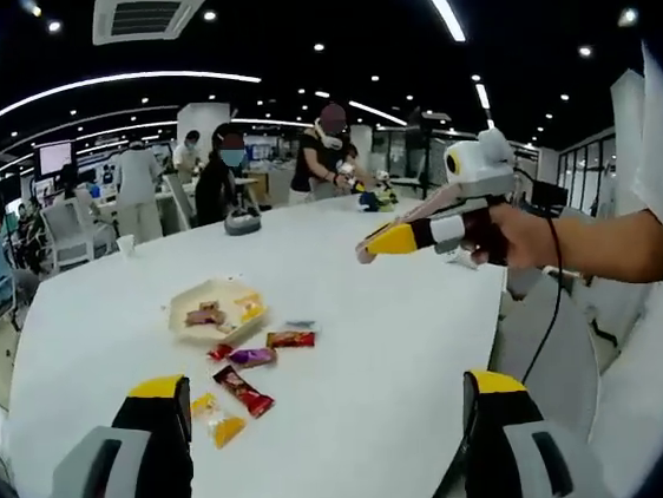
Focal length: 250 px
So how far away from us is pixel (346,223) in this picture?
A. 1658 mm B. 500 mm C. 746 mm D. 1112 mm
D

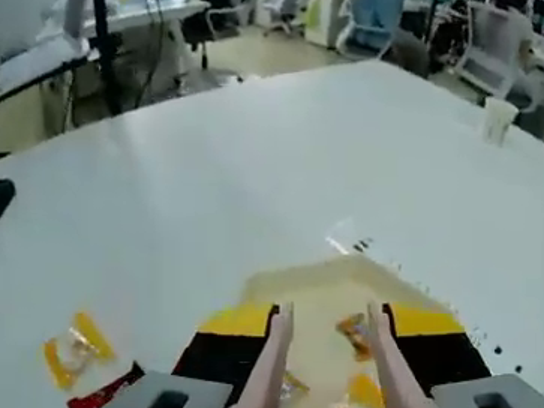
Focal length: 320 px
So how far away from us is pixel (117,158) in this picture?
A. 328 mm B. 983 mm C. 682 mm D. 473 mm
D

